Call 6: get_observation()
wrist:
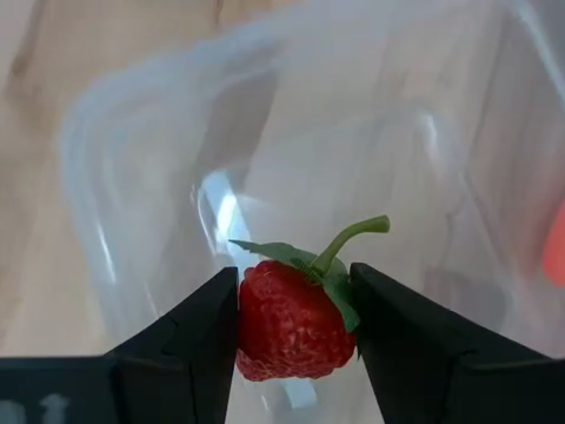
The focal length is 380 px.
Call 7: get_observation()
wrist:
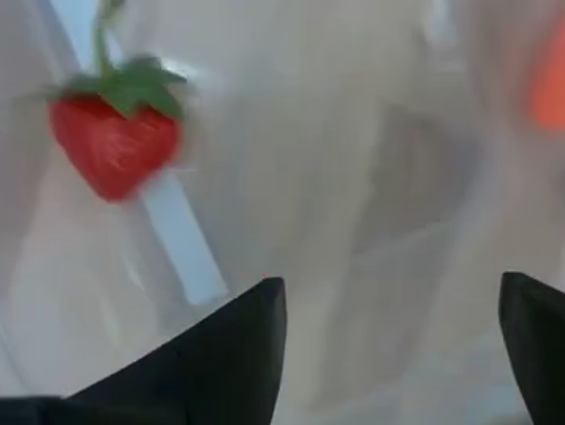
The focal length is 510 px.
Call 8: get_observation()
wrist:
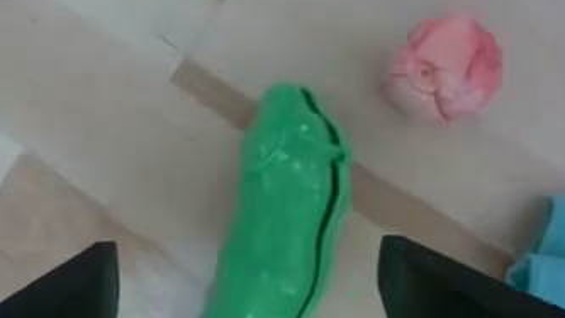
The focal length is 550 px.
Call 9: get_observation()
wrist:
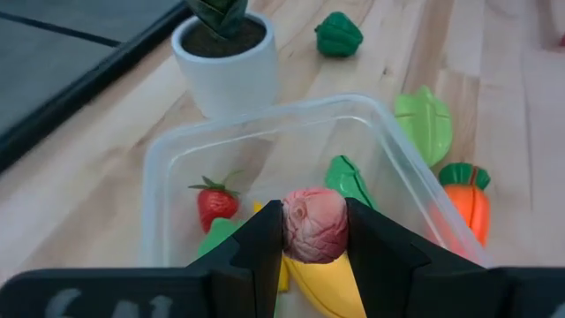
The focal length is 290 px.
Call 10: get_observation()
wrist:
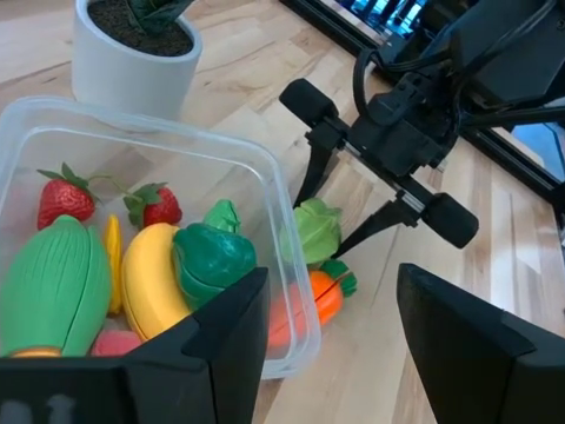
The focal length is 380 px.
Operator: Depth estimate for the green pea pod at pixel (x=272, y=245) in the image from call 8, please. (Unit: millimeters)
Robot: 142mm
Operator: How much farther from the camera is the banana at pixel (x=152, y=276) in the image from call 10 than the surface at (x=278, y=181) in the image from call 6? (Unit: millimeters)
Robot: 43mm
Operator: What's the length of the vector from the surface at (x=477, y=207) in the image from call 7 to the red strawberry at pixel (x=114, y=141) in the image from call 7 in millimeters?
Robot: 117mm
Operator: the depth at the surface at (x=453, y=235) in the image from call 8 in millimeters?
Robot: 171mm
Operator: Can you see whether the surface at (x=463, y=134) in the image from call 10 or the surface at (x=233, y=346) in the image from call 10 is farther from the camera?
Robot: the surface at (x=463, y=134) in the image from call 10
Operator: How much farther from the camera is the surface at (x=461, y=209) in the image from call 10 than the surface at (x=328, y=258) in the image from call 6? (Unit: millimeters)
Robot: 187mm
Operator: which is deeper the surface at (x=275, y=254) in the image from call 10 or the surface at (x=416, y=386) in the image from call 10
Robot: the surface at (x=416, y=386) in the image from call 10
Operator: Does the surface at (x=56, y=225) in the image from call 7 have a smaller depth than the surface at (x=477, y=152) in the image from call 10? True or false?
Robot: true
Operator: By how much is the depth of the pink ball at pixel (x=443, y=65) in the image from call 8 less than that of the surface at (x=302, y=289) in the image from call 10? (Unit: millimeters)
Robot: 81mm
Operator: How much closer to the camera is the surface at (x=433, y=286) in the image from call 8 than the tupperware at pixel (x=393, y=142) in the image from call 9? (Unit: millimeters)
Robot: 101mm
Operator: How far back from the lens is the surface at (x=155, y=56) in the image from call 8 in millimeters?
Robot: 164mm
